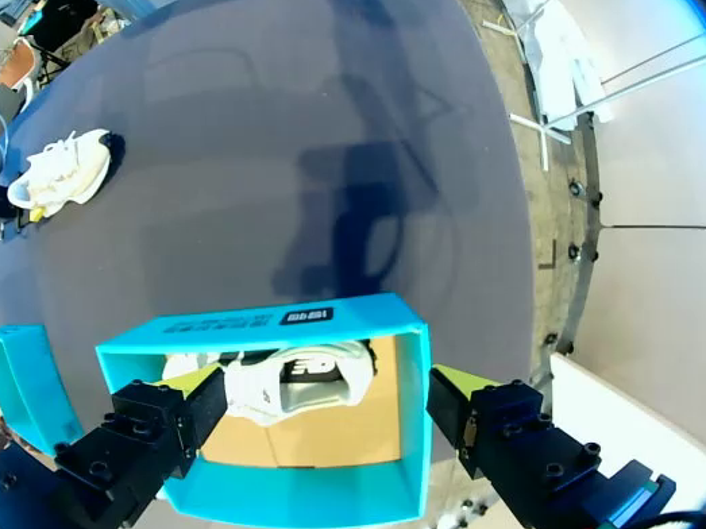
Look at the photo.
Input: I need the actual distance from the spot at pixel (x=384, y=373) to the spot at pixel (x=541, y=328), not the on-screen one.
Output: ~125.4 centimeters
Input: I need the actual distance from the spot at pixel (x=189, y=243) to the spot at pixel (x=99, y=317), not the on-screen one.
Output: ~25.9 centimeters
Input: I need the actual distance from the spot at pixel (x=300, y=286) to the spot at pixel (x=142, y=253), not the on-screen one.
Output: ~26.0 centimeters
